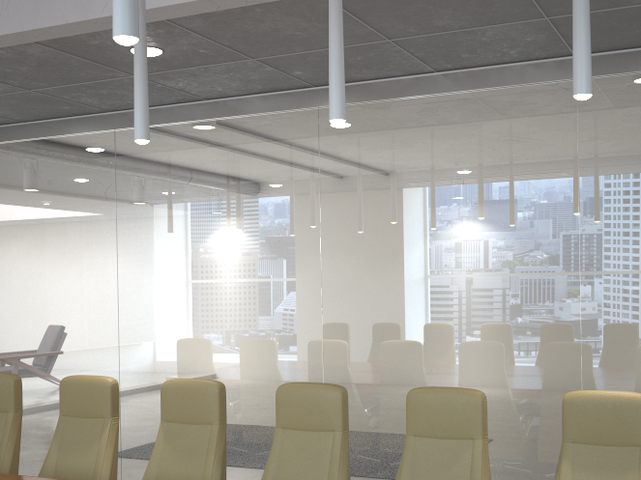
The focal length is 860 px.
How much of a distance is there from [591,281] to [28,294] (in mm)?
5105

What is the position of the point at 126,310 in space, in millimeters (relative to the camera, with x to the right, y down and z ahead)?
(-1694, 620, 7577)

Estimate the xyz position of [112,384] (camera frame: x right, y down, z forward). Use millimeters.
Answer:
(-1298, 909, 5405)

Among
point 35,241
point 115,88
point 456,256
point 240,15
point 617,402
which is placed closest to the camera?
point 617,402

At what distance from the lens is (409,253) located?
6.41 m

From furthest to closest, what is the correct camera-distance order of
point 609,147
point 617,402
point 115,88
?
point 115,88
point 609,147
point 617,402

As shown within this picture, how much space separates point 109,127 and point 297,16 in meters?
3.18

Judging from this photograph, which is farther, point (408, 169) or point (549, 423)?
point (408, 169)

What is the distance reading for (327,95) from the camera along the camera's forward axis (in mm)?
6735

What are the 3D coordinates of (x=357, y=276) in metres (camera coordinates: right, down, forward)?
(0.28, 0.28, 6.59)

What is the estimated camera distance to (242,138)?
280 inches

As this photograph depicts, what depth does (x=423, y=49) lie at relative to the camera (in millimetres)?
5721

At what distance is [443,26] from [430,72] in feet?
3.68

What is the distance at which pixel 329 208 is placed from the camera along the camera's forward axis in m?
6.72

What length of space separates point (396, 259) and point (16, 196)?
3.86 meters

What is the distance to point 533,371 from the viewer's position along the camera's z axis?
19.5 ft

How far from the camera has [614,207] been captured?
18.9 feet

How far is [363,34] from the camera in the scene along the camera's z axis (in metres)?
5.37

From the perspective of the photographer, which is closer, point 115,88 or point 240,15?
point 240,15

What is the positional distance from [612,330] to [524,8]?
226cm

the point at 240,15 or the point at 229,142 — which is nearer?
the point at 240,15

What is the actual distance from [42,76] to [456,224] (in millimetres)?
3197

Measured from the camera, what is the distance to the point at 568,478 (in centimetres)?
411
